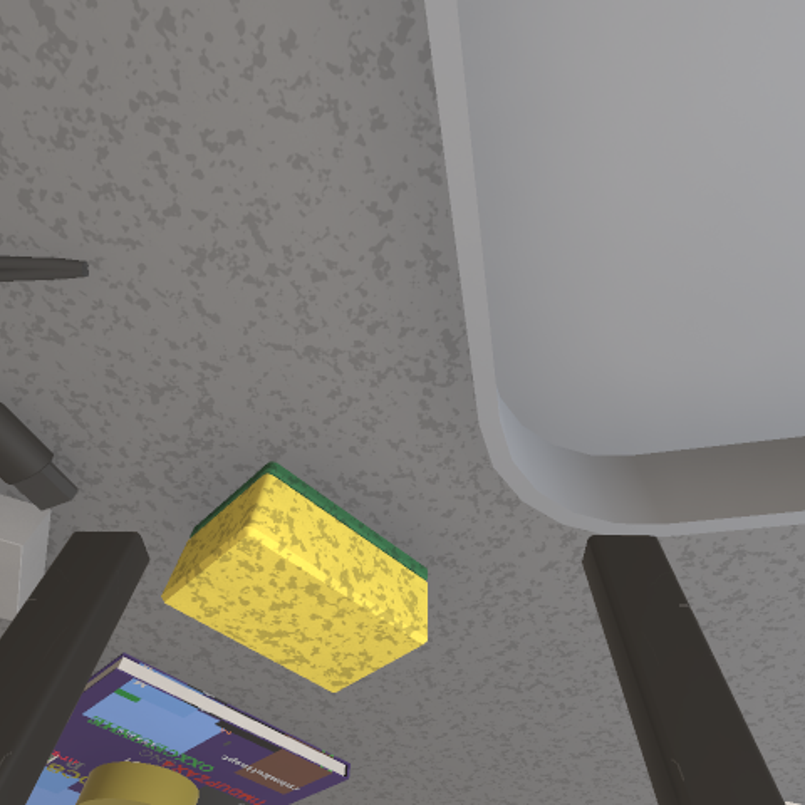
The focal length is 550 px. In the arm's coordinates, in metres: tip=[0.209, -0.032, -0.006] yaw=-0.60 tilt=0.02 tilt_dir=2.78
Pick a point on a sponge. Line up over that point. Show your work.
Sponge: pixel (301, 582)
Going straight down, the gripper lands at: (389, 354)
Error right in the picture ≈ -0.029 m
Error up in the picture ≈ -0.071 m
Picture right, in the arm's axes = (cos(yaw), sin(yaw)) = (cos(-0.60), sin(-0.60)) = (0.825, -0.565)
Picture up, in the arm's axes = (-sin(yaw), cos(yaw)) = (0.565, 0.825)
Move = error right × picture right + error up × picture up = -0.029 × (0.825, -0.565) + (-0.071) × (0.565, 0.825) = (-0.064, -0.042) m
Target = tip + move = (0.209, -0.032) + (-0.064, -0.042) = (0.145, -0.074) m
Distance to move = √((-0.064)² + (-0.042)²) = 0.077 m
Lined up before the move (within 0.02 m)? 0.077 ≥ 0.02, so no
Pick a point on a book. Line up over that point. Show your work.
Book: pixel (181, 742)
Going straight down, the gripper lands at: (389, 354)
Error right in the picture ≈ -0.122 m
Error up in the picture ≈ -0.247 m
Picture right, in the arm's axes = (cos(yaw), sin(yaw)) = (cos(-0.60), sin(-0.60)) = (0.825, -0.565)
Picture up, in the arm's axes = (-sin(yaw), cos(yaw)) = (0.565, 0.825)
Move = error right × picture right + error up × picture up = -0.122 × (0.825, -0.565) + (-0.247) × (0.565, 0.825) = (-0.240, -0.135) m
Target = tip + move = (0.209, -0.032) + (-0.240, -0.135) = (-0.031, -0.167) m
Distance to move = √((-0.240)² + (-0.135)²) = 0.275 m
Lined up before the move (within 0.02 m)? 0.275 ≥ 0.02, so no
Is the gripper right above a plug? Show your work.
Plug: pixel (10, 450)
Going straight down, the gripper lands at: (389, 354)
Error right in the picture ≈ -0.131 m
Error up in the picture ≈ -0.034 m
Picture right, in the arm's axes = (cos(yaw), sin(yaw)) = (cos(-0.60), sin(-0.60)) = (0.825, -0.565)
Picture up, in the arm's axes = (-sin(yaw), cos(yaw)) = (0.565, 0.825)
Move = error right × picture right + error up × picture up = -0.131 × (0.825, -0.565) + (-0.034) × (0.565, 0.825) = (-0.127, 0.046) m
Target = tip + move = (0.209, -0.032) + (-0.127, 0.046) = (0.082, 0.014) m
Distance to move = √((-0.127)² + 0.046²) = 0.135 m
Lined up (within 0.02 m)? 0.135 ≥ 0.02, so no
